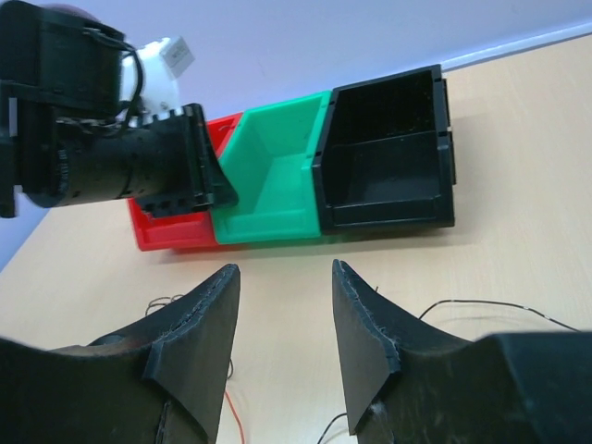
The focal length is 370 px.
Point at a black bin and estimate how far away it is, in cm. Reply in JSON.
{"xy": [383, 166], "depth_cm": 42.9}
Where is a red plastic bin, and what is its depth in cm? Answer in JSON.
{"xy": [188, 230], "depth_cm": 42.2}
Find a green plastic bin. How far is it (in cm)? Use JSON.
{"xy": [265, 161], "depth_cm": 51.4}
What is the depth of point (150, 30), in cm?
56.8
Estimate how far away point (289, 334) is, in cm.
33.5
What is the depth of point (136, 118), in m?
0.311
